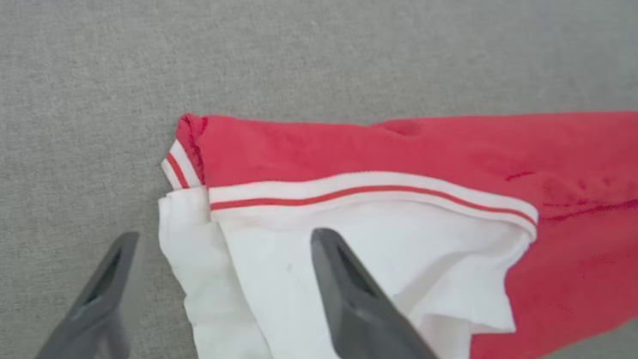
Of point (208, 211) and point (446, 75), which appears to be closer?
point (208, 211)

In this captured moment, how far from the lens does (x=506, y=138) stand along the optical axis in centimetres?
25.7

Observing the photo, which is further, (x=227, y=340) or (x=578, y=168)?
(x=578, y=168)

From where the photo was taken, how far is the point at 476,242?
220 millimetres

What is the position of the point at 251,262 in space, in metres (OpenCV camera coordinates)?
(-0.031, 0.038, 0.193)

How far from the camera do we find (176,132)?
0.750ft

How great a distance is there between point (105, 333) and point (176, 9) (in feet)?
0.789

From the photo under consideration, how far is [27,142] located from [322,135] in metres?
0.161

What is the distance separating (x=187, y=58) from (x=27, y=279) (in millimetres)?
153

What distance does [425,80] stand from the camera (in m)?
0.283

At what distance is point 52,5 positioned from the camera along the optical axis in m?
0.240

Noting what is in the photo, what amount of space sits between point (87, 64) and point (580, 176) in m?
0.290

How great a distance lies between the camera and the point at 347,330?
8.3 centimetres

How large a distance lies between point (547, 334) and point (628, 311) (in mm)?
55

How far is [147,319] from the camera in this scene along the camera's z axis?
0.195 metres

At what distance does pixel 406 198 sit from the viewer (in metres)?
0.216

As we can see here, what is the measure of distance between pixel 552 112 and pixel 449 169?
4.42 inches

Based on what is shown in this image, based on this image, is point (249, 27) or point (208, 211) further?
point (249, 27)

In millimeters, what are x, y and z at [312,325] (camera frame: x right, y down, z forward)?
(-3, 66, 195)

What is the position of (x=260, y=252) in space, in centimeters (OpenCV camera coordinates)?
(-2.7, 3.4, 19.5)

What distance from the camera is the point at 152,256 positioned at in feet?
0.663
